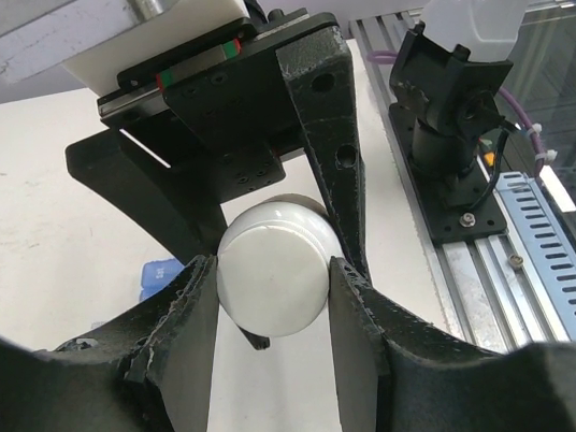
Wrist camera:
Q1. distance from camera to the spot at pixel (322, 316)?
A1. 37.1 centimetres

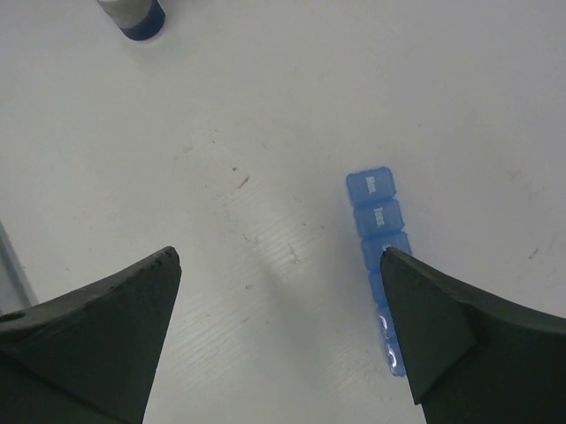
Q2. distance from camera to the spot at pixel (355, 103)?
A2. 32.9 centimetres

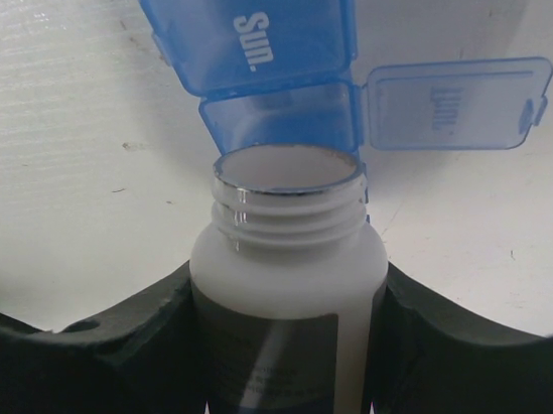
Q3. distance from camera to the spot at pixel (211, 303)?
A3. 9.1 centimetres

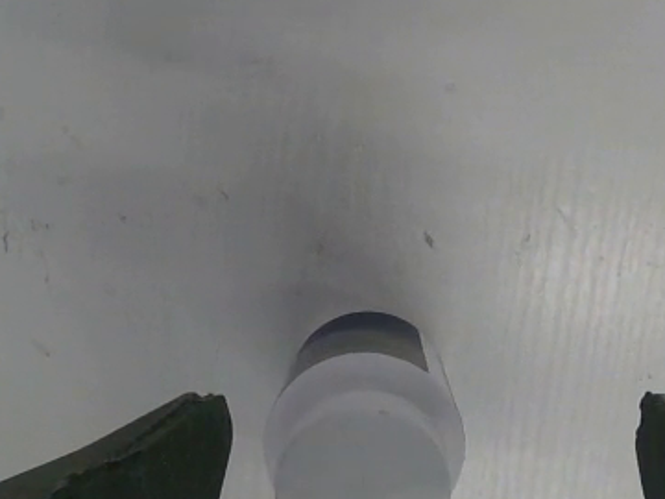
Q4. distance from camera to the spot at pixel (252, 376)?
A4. 24.3 centimetres

